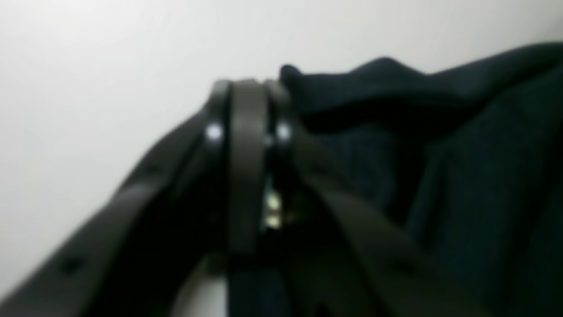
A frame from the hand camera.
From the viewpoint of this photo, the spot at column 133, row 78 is 12cm away.
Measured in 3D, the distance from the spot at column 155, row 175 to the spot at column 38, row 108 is 6cm.
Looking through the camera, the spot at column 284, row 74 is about 13cm away.
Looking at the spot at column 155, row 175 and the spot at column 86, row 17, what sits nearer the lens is the spot at column 155, row 175.
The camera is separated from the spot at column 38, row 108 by 11cm.
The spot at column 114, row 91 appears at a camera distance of 12cm.
